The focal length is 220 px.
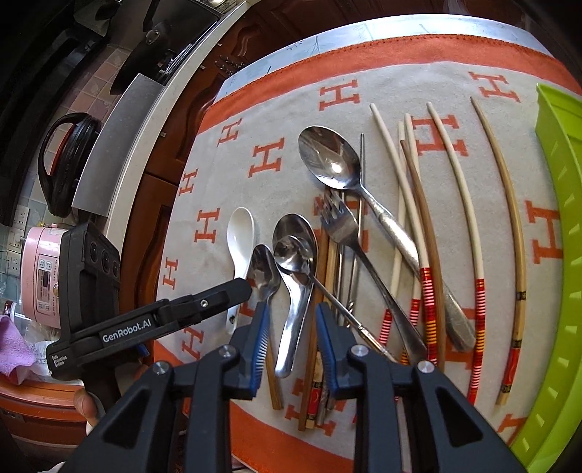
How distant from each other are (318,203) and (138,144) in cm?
38.7

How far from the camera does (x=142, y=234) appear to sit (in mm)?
374

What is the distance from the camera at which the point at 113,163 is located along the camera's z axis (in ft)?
1.059

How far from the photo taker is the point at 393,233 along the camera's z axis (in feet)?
0.456

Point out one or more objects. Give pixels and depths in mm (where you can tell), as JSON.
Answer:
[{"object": "short steel spoon", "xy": [295, 320], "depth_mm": 164}, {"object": "fork", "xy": [338, 222], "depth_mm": 148}, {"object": "pink cooker", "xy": [39, 276]}, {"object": "large spoon", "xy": [329, 156], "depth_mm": 163}, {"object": "lime green tray", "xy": [556, 182]}]

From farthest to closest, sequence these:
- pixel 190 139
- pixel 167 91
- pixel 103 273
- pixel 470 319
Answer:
pixel 190 139
pixel 167 91
pixel 103 273
pixel 470 319

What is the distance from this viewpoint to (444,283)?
11.5 centimetres

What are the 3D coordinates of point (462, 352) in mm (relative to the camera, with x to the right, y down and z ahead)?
(108, 64, 100)

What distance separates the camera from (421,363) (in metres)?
0.068

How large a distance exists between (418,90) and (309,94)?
12.7 centimetres

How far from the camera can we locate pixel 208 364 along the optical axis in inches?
2.72

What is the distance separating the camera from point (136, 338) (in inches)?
3.86

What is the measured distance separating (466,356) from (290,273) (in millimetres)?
145

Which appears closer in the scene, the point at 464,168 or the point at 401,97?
the point at 464,168

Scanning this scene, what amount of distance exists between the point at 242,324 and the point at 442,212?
0.195 meters

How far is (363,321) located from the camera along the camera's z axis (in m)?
0.143

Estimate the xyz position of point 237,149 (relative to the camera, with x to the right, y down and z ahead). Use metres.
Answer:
(-0.072, -0.133, 0.266)

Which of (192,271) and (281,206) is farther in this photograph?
(192,271)
